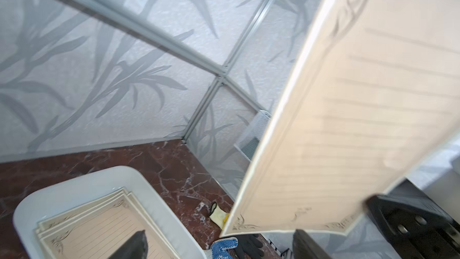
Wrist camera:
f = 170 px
(1) Relative to my fingertips, how far to the side is the tan stationery paper at (373, 105)? Reply in plain English.
Solution: Measured sideways from the fingers, the position of the tan stationery paper at (373, 105) is 0.12 m right.
(2) Quick check: fingertips to the tan stationery paper at (373, 105), along the approach axis, how far? Reply in plain English.
Solution: The along-axis distance from the fingertips to the tan stationery paper at (373, 105) works out to 0.07 m.
(3) wrist cam: the tan stationery paper at (373, 105) above or below the jaws' center line, how far
Reply in plain English.
Solution: Viewed through the wrist-mounted camera, the tan stationery paper at (373, 105) is displaced vertically from the gripper's boresight by 0.05 m up.
